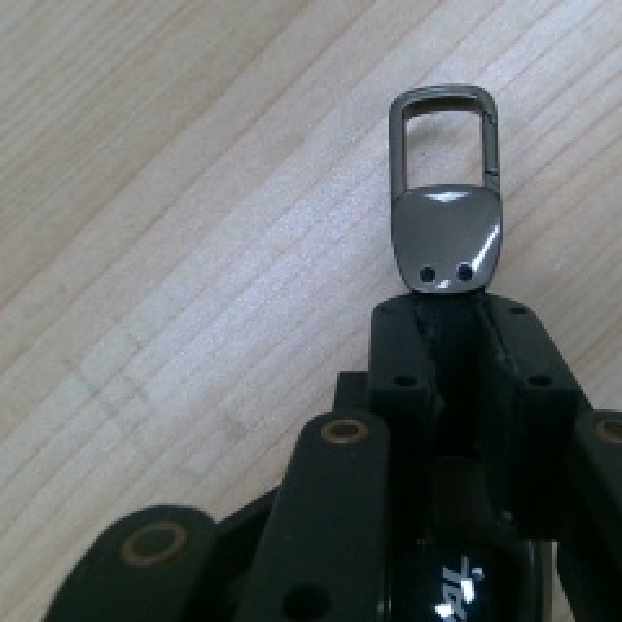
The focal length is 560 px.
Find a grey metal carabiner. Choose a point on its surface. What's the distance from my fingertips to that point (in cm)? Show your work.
Where the fingertips would meet: at (442, 343), depth ≈ 11.2 cm
Grey metal carabiner: at (447, 213), depth ≈ 9.2 cm
Forward = object depth - fingertip depth = 9.2 - 11.2 = -2.0 cm
Right of the fingertips ≈ -0.1 cm
Down from the fingertips ≈ -2.2 cm
Total distance = √(forward² + right² + down²) = √((-2.0)² + (-0.1)² + (-2.2)²) = 3.0 cm
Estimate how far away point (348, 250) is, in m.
0.129
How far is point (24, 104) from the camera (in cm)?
13.0
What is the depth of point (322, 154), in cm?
12.8
